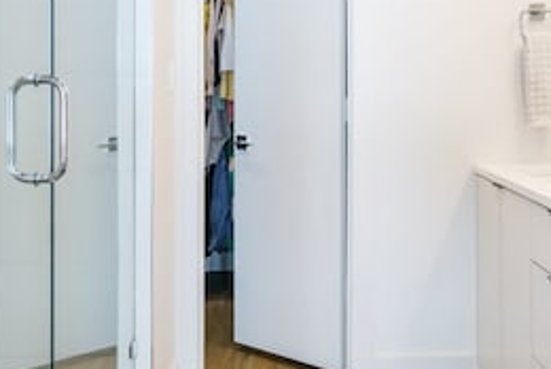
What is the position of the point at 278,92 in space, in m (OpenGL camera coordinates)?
(0.02, 0.42, -2.76)

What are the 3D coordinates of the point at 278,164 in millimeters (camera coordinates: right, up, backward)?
(21, 102, -2812)

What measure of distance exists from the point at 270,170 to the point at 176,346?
31.8 inches

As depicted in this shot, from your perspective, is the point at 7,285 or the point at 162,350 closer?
the point at 7,285

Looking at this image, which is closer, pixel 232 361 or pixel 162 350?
pixel 162 350

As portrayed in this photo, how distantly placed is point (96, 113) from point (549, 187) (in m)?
1.40

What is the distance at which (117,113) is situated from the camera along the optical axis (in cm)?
206

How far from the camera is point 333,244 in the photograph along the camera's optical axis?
2712 millimetres

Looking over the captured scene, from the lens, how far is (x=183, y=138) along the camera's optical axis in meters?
2.55

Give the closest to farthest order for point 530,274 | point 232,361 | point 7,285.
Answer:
1. point 7,285
2. point 530,274
3. point 232,361

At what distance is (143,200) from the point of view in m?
2.22

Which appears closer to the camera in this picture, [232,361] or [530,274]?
[530,274]

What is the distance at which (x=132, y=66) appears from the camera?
2.13 m

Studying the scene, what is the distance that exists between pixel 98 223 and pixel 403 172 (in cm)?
120

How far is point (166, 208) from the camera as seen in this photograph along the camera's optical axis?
2413 millimetres

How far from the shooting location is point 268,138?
9.27ft

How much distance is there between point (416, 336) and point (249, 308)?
798mm

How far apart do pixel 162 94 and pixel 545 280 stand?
1428 millimetres

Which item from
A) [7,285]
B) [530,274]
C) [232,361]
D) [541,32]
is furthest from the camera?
[232,361]

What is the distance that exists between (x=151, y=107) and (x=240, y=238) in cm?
99

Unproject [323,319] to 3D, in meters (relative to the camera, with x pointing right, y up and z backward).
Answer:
(0.21, -0.56, -2.78)

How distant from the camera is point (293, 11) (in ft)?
8.78

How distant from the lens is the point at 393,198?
99.9 inches
